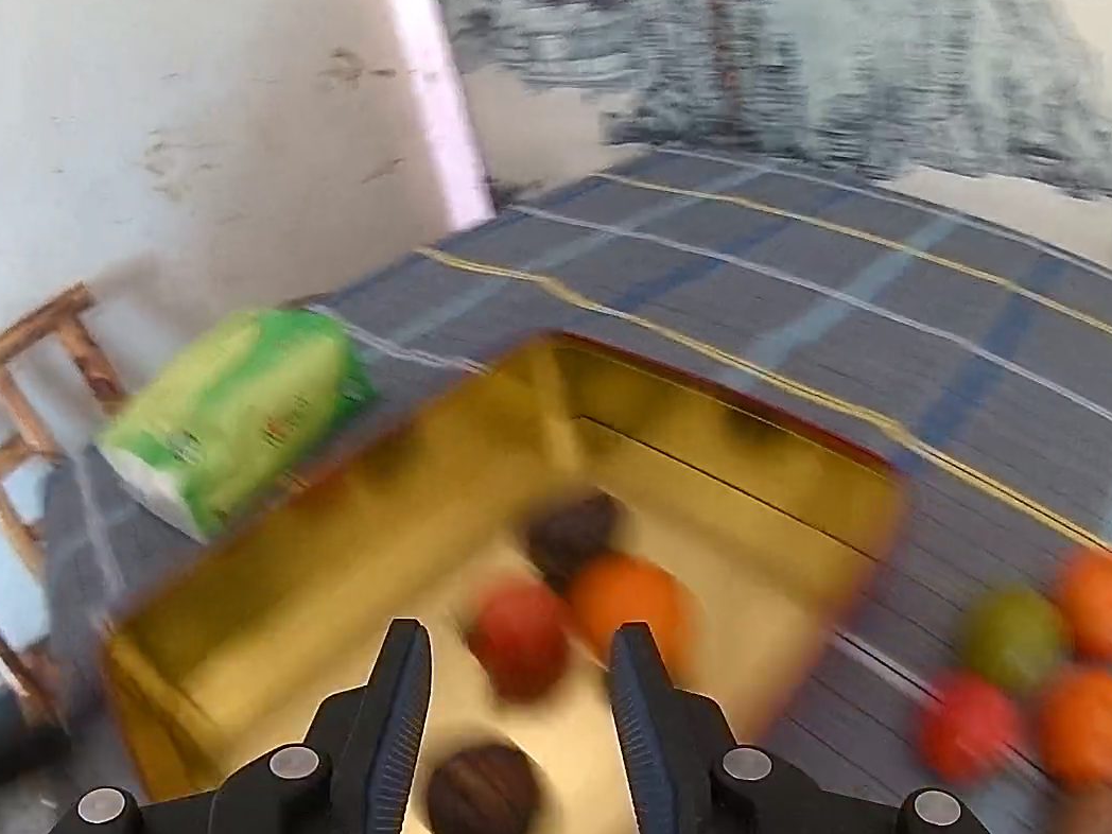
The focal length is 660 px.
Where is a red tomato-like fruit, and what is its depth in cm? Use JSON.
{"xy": [515, 638], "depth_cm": 19.8}
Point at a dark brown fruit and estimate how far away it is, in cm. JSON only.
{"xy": [480, 796], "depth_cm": 16.3}
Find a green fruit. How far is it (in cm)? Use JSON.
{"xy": [1017, 632], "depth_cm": 15.1}
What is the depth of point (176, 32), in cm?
70.7
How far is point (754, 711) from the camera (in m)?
0.189
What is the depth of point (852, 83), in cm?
54.5
